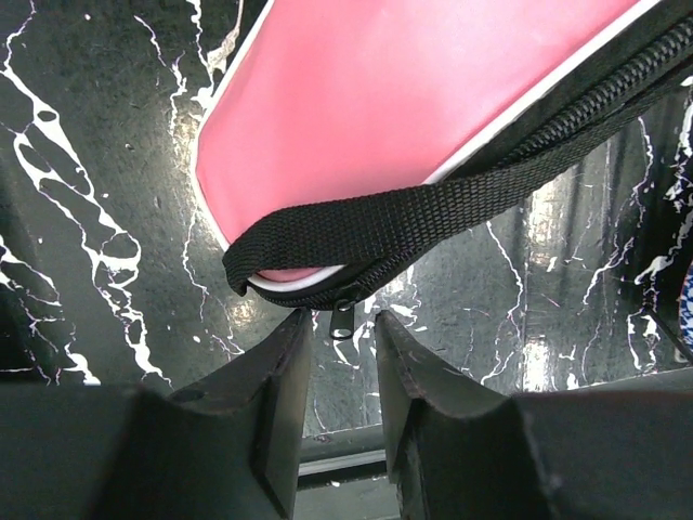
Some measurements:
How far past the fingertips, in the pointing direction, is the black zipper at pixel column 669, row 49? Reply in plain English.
The black zipper at pixel column 669, row 49 is 12 millimetres ahead.
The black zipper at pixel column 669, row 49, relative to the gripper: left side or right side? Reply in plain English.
The black zipper at pixel column 669, row 49? right.
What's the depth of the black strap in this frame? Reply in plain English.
It's roughly 111 millimetres from the lens.
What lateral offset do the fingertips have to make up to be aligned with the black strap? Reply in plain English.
Should be 6 millimetres right.
